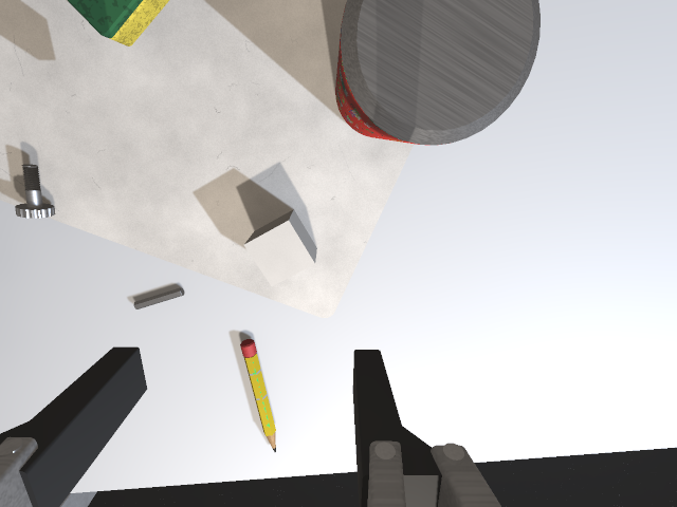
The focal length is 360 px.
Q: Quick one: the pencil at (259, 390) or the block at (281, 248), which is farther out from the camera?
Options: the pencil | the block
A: the pencil
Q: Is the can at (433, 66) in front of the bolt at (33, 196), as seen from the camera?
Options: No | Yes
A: Yes
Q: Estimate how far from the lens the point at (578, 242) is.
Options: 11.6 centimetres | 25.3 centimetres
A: 25.3 centimetres
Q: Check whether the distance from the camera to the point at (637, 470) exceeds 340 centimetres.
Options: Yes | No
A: No
